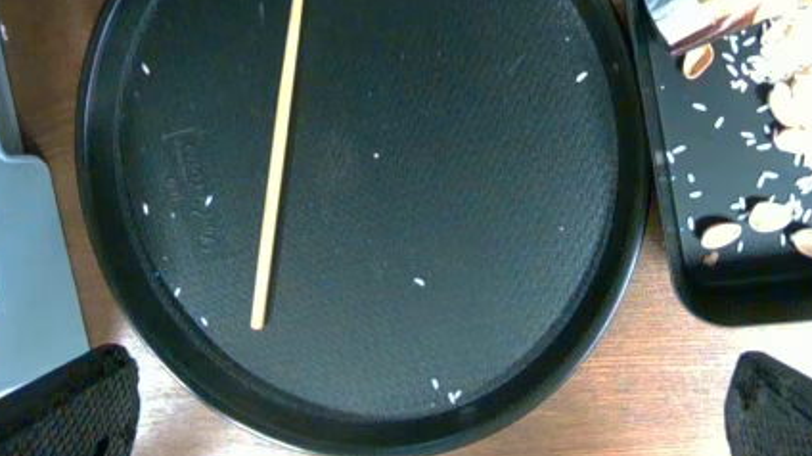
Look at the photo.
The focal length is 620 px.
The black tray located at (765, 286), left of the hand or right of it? Right.
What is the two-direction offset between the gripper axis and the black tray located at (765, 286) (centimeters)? Right 17.0 centimetres and down 12.1 centimetres.
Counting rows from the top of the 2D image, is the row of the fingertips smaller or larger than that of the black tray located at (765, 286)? Larger.
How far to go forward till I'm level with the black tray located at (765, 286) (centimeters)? 18.9 centimetres.
